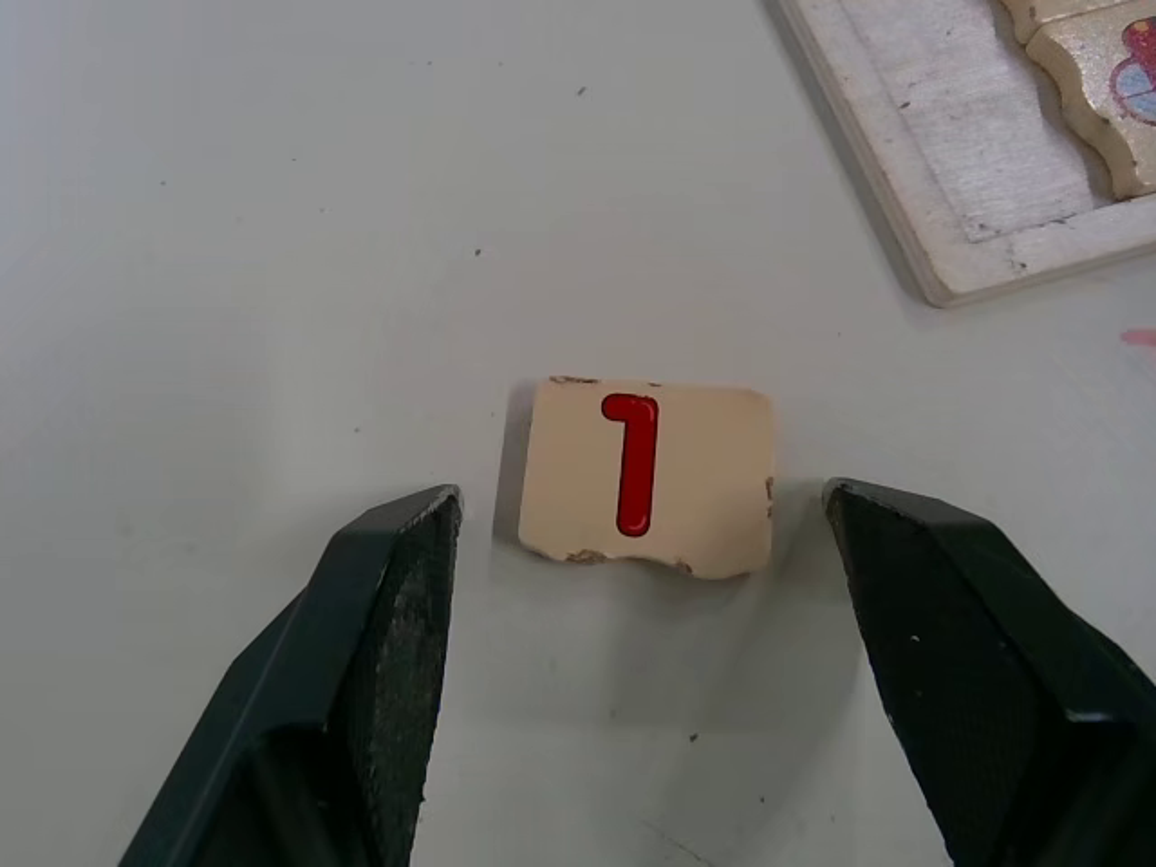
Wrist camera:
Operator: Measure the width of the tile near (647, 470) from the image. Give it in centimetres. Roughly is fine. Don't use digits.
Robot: four centimetres
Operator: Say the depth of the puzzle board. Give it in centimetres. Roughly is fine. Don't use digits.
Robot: twelve centimetres
